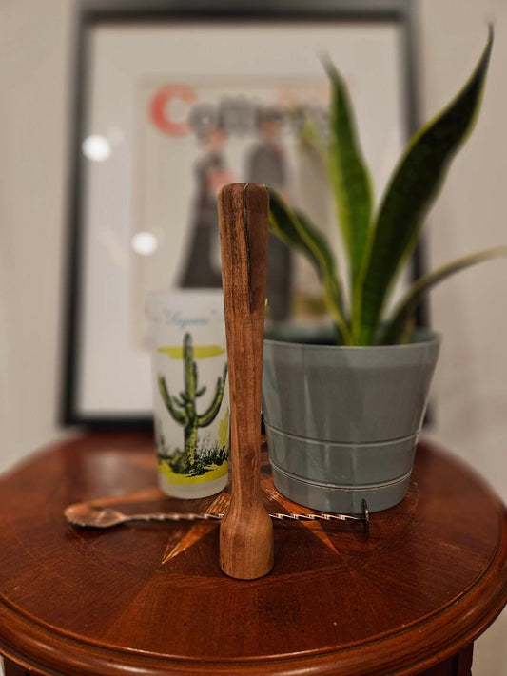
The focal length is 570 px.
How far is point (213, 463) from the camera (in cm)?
36.0
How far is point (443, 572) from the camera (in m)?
0.346
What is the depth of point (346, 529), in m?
0.373
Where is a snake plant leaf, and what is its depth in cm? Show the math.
Position in the image: (415, 198)
Edges: (355, 340), (492, 29)
Size in pixels = √((492 − 355)² + (340 − 29)²) = 340 px
Real size ≈ 25.1 cm
Depth = focal length × real size ÷ size in pixels = 570 × 25.1 ÷ 340 = 42.1 cm
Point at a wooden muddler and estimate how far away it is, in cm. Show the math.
Position in the image: (243, 375)
Edges: (243, 183), (246, 577)
Size in pixels = √((246 − 243)² + (577 − 183)²) = 394 px
Real size ≈ 22.3 cm
Depth = focal length × real size ÷ size in pixels = 570 × 22.3 ÷ 394 = 32.3 cm
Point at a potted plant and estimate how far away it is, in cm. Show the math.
Position in the image: (369, 352)
Edges: (323, 508), (491, 32)
Size in pixels = √((491 − 323)² + (508 − 32)²) = 505 px
Real size ≈ 32.8 cm
Depth = focal length × real size ÷ size in pixels = 570 × 32.8 ÷ 505 = 37.0 cm
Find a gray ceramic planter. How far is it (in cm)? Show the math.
Position in the image: (344, 419)
Edges: (293, 499), (420, 332)
Size in pixels = √((420 − 293)² + (499 − 332)²) = 210 px
Real size ≈ 13.4 cm
Depth = focal length × real size ÷ size in pixels = 570 × 13.4 ÷ 210 = 36.4 cm
